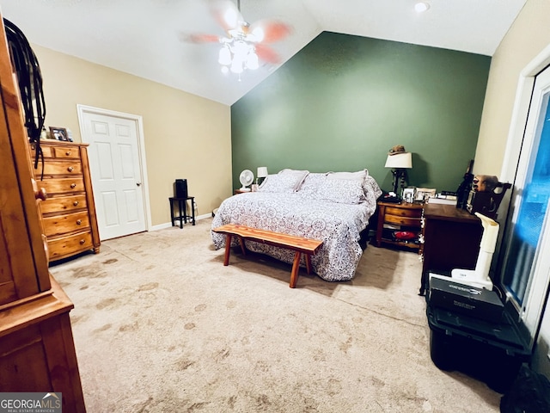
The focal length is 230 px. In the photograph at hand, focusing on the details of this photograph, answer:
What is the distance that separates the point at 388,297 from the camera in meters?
2.09

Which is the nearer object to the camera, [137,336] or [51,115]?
[137,336]

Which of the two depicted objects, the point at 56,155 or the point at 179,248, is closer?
the point at 56,155

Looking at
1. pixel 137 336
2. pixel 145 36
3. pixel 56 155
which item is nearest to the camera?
pixel 137 336

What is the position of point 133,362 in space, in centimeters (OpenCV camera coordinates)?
(-85, 94, 140)

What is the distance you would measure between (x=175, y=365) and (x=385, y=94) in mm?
4112

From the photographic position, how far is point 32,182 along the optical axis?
2.30ft

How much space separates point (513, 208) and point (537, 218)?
38cm

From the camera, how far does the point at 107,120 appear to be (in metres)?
3.37

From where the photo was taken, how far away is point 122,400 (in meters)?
1.18

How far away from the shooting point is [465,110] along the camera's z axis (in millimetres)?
3113

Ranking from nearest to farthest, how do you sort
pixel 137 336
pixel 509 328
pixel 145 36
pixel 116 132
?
pixel 509 328 < pixel 137 336 < pixel 145 36 < pixel 116 132

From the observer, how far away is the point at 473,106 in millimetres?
3064

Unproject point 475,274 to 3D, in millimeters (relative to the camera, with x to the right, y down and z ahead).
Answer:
(1428, 486, 1654)

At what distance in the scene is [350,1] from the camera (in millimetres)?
2717

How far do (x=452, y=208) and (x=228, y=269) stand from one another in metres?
2.31

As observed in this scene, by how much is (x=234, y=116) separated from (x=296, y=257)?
13.2 ft

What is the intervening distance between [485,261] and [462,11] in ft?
7.93

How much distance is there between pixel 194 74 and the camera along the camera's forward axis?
12.7 feet

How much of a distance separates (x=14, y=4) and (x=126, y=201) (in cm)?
239

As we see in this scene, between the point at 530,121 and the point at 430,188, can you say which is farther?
the point at 430,188

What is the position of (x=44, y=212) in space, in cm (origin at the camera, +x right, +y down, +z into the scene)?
(-245, 7, 247)

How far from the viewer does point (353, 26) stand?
130 inches
